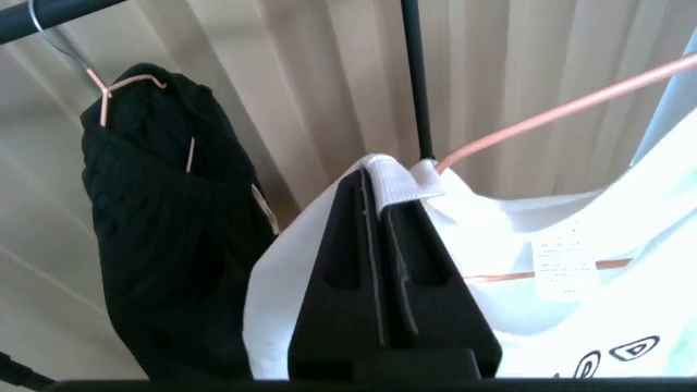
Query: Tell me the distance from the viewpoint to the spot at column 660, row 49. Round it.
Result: ~83 cm
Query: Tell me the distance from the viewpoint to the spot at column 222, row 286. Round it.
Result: ~44 cm
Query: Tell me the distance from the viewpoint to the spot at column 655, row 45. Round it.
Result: ~82 cm
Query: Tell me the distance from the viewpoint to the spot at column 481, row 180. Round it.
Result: ~110 cm
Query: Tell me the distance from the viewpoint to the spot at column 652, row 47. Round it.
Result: ~82 cm
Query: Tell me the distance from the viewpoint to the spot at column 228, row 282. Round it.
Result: ~44 cm
